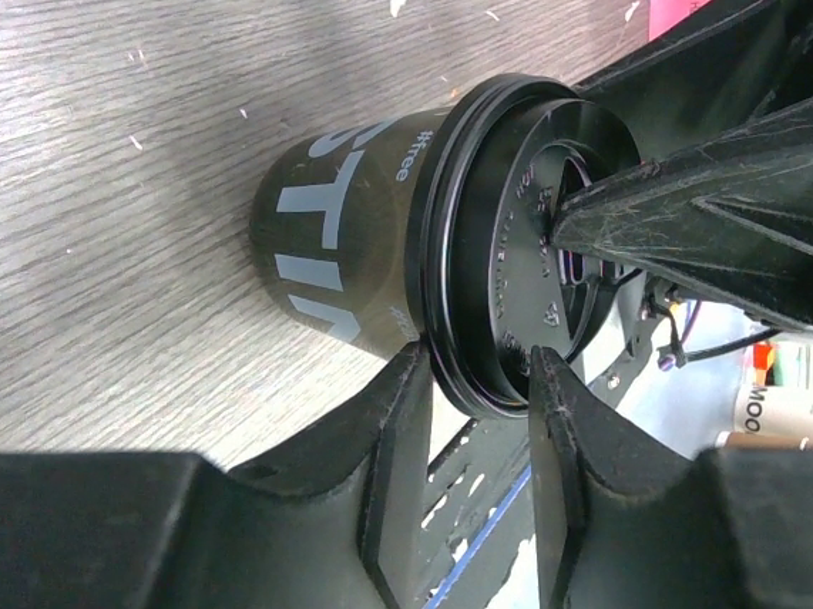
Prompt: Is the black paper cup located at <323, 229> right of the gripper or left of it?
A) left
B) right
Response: A

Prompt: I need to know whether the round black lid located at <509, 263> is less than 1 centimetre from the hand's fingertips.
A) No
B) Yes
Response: A

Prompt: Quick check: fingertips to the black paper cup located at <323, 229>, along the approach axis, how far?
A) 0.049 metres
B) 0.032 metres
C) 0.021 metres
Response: B

